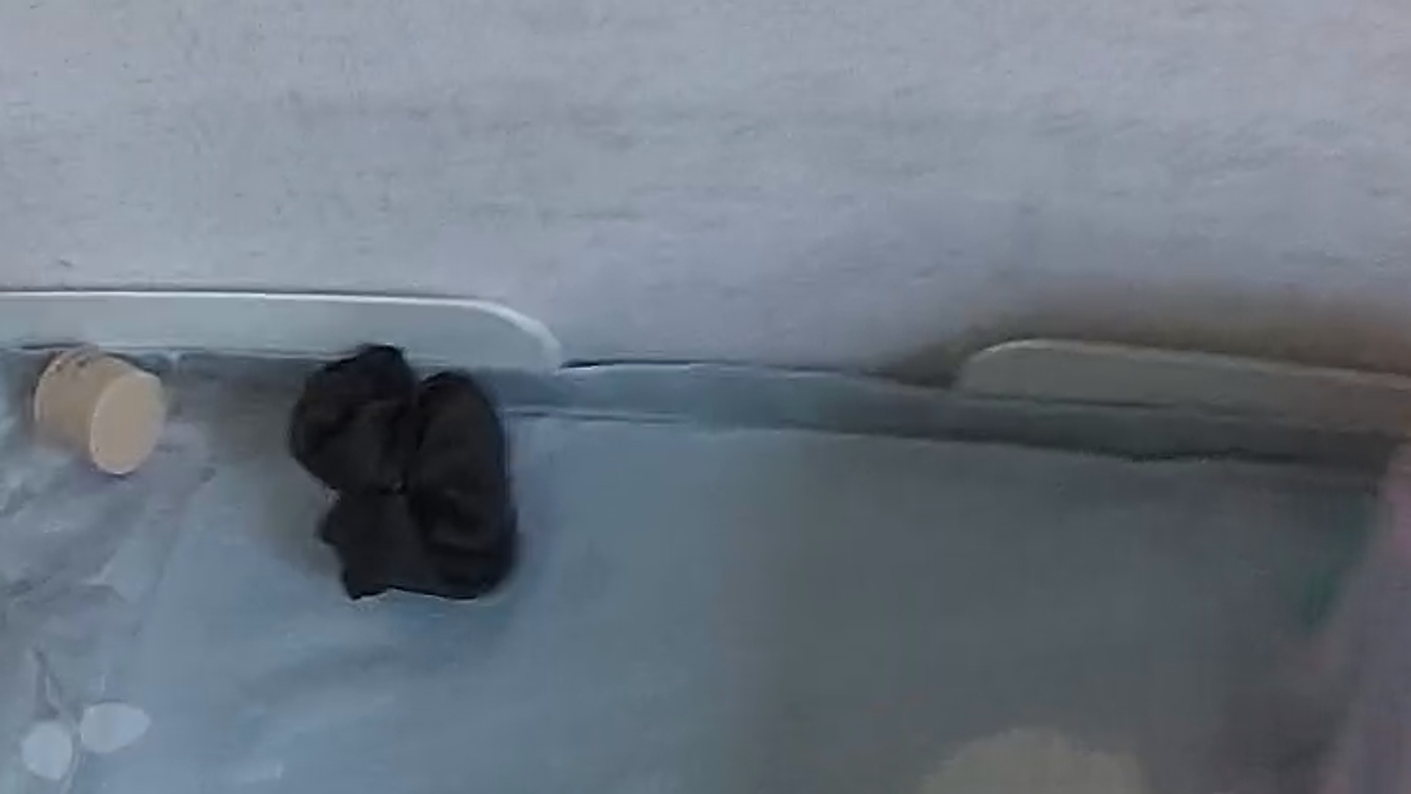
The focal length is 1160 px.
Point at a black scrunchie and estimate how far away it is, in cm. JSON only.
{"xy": [404, 451], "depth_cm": 27.9}
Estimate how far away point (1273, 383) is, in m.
0.258
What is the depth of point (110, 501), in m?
0.336
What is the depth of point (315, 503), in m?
0.318
